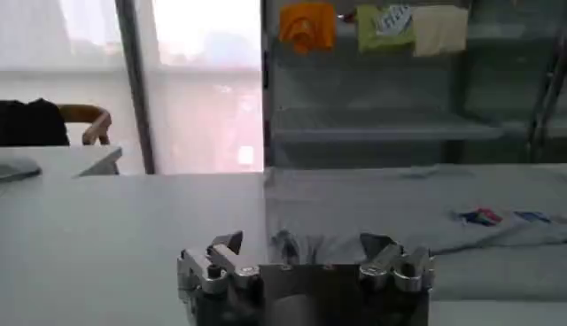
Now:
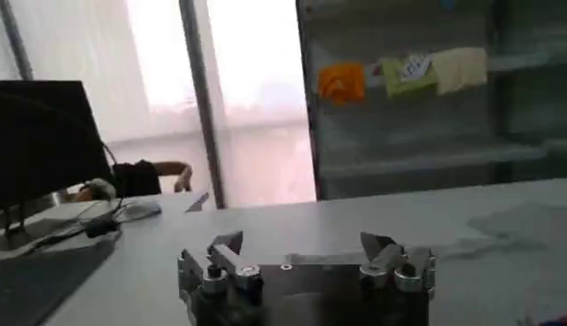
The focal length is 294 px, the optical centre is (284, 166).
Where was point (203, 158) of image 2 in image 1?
[127, 105]
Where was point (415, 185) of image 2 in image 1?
[367, 157]
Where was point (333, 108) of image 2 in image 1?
[290, 61]
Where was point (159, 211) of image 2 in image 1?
[37, 171]
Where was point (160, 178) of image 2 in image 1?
[68, 125]
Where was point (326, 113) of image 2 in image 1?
[281, 66]
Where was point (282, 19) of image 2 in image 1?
out of view
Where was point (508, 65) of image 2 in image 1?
[486, 34]
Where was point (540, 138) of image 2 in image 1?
[498, 119]
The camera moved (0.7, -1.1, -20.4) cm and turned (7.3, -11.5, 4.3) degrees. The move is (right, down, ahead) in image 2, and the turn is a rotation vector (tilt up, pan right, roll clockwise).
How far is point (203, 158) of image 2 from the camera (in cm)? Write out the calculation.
Same point in image 1: (127, 105)
Lens distortion: small
Corrected for the turn = (127, 105) rotated by (-7.3, 11.5, -4.3) degrees = (196, 155)
Shift in x = 196 - 203 = -7 px, too small to triangulate
Depth by eye ≈ 198.0 cm
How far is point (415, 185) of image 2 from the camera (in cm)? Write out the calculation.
Same point in image 1: (367, 157)
Lens distortion: small
Corrected for the turn = (367, 157) rotated by (-7.3, 11.5, -4.3) degrees = (436, 186)
Shift in x = 436 - 415 = 21 px
Pixels from centre = 436 - 284 = 152 px
Depth = (focal length · move right - pixels from centre · move ahead) / shift = (294 · 0.7 - 152 · (-20.4)) / 21 = (205.8 - (-3100.8)) / 21 = 3306.6 / 21 = 157.5 cm
